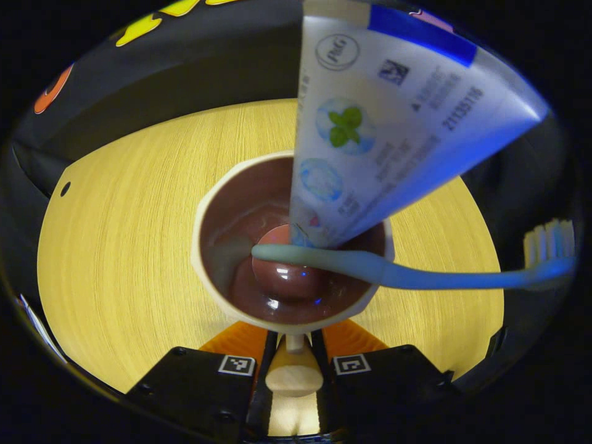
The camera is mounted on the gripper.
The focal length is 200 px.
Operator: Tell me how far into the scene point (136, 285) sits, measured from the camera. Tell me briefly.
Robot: Approximately 23.4 centimeters.
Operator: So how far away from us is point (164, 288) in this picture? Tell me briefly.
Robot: Point (164, 288) sits about 23.8 centimeters away.
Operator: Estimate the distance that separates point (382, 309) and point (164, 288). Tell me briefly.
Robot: Best guess: 32.4 centimeters.
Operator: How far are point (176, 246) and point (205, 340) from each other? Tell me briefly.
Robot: Roughly 16.9 centimeters.
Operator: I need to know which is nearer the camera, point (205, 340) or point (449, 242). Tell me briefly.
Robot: It's point (205, 340).
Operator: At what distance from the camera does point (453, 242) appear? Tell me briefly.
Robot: About 29.7 centimeters.
